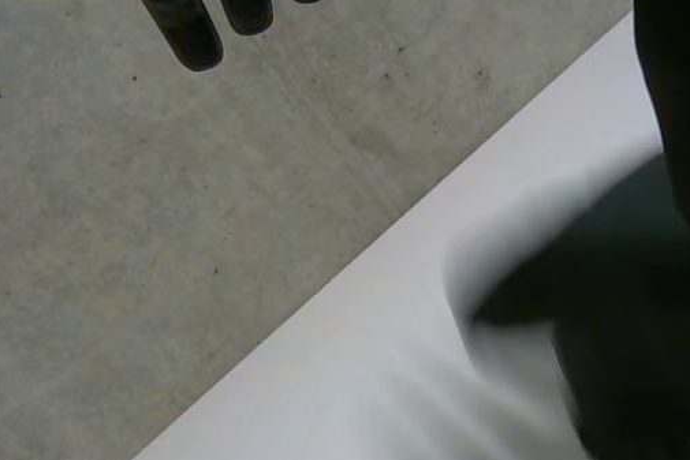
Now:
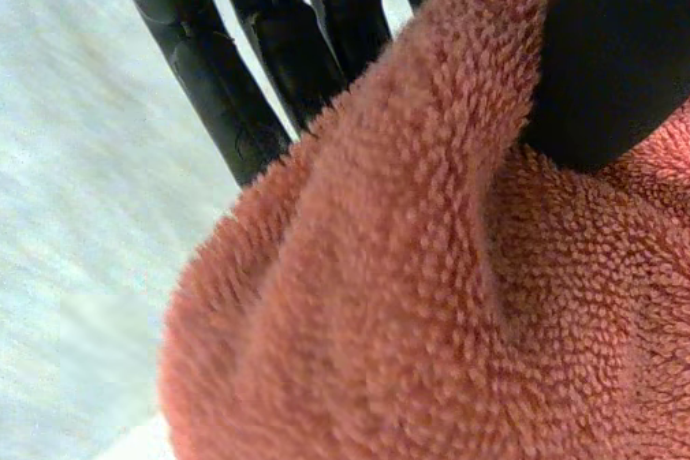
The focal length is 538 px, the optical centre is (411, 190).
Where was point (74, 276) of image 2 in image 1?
[260, 161]
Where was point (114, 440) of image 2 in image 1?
[314, 290]
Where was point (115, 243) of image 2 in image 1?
[286, 131]
